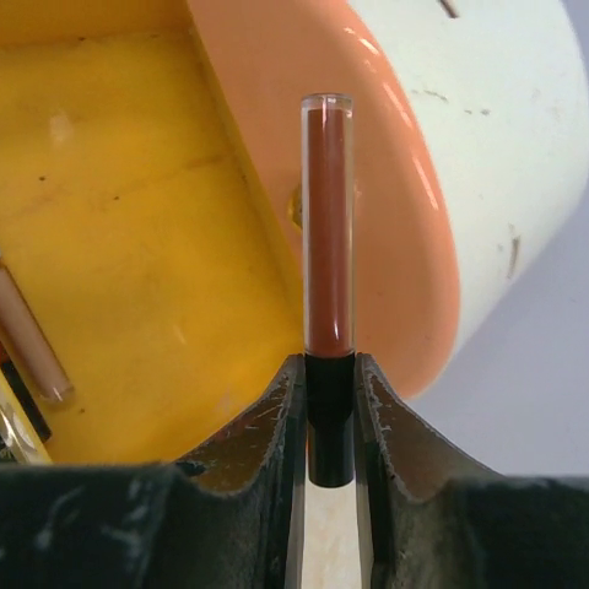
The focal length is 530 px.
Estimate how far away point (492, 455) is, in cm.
47.4
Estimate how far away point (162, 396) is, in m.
0.28
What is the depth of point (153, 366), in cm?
27.1
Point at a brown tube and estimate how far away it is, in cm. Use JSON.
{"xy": [327, 113], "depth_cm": 11.4}
